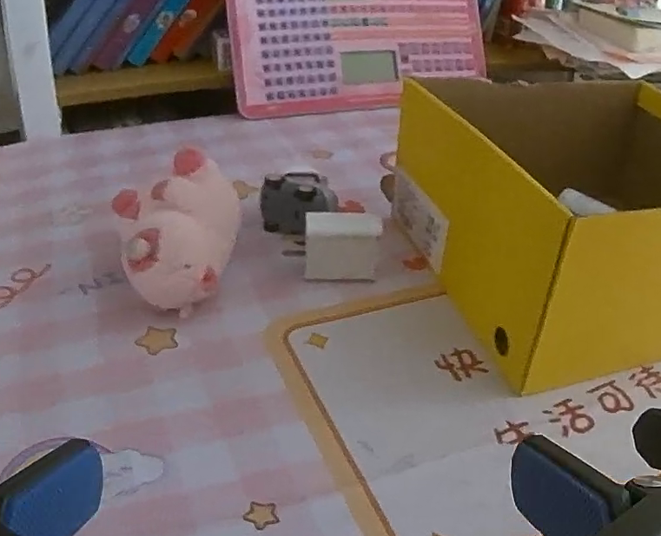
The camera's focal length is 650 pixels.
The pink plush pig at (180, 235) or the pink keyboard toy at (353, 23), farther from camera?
The pink keyboard toy lies farther out.
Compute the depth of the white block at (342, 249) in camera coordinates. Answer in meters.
0.437 m, roughly.
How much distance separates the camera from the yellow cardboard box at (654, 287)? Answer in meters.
Maybe 0.342 m.
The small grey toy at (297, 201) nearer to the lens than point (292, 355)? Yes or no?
no
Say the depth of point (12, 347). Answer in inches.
Roughly 14.9 in.
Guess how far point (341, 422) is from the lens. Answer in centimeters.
I'd say 34.3 cm.
